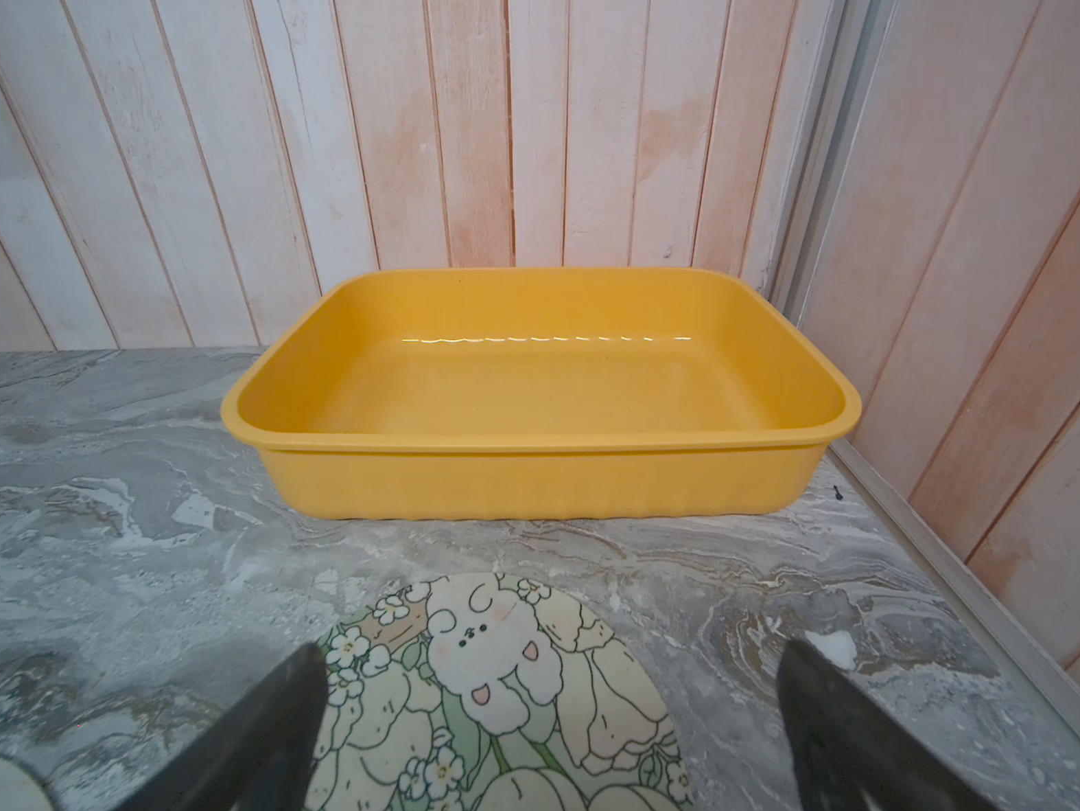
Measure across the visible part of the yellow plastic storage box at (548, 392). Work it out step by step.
Real size ≈ 34.9 cm
Edges: (227, 395), (855, 390)
Apparent size = √((855 − 227)² + (395 − 390)²) = 628 px
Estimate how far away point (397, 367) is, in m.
0.422
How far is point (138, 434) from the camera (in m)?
0.354
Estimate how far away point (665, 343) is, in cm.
44.5
